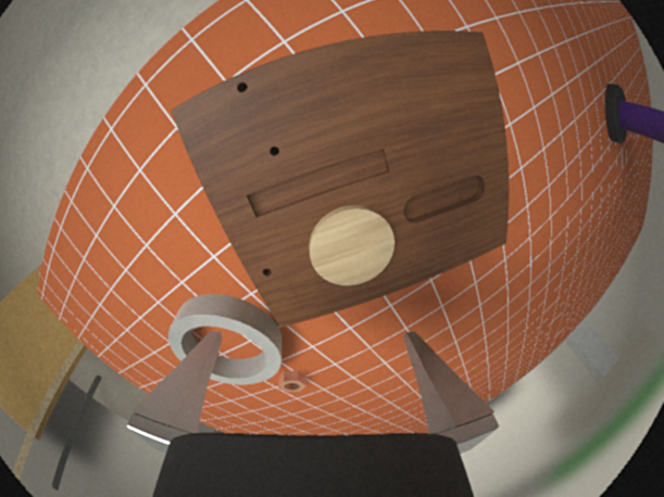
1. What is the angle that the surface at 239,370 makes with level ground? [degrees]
90°
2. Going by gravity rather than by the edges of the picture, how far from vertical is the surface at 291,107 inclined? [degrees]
90°
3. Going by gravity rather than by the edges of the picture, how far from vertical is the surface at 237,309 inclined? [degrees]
0°
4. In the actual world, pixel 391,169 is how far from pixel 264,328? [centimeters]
14.3 centimeters
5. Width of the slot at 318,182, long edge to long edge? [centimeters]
1.5 centimeters
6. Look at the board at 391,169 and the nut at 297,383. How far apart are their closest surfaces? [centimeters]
8.3 centimeters
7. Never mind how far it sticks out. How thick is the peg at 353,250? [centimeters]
5.4 centimeters
